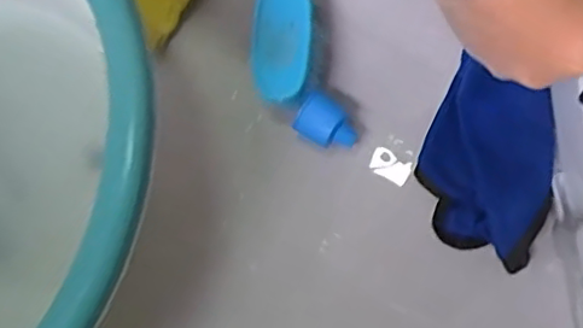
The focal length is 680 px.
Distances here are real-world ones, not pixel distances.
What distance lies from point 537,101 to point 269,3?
0.19 m

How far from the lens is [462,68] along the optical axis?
44.3cm

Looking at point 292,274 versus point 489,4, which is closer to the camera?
point 489,4

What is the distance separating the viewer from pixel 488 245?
16.71 inches

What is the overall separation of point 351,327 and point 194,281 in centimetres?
10.9

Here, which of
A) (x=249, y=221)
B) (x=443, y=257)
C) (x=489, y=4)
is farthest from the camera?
(x=249, y=221)

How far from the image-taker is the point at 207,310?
0.47m

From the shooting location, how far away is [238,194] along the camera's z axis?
1.601 ft

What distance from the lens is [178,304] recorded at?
47.5cm

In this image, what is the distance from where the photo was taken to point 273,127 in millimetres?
488

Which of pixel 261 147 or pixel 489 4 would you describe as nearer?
pixel 489 4

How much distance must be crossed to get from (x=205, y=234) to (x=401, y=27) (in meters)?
0.20

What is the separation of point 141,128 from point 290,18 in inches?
5.85

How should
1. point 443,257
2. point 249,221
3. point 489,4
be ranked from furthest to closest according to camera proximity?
point 249,221
point 443,257
point 489,4

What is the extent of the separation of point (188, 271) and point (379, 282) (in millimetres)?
128

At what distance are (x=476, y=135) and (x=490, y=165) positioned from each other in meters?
0.02

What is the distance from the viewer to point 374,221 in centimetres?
45.8

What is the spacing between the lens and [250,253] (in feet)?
1.56

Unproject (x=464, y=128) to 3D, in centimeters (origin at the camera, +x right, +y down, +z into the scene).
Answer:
(10.9, -2.2, 41.9)

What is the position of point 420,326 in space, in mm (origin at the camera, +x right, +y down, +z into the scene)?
(83, 105, 438)

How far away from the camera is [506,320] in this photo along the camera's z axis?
0.42m

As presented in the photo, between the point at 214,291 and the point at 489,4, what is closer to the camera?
the point at 489,4

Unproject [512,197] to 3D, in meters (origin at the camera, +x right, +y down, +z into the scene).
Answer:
(0.136, 0.021, 0.407)
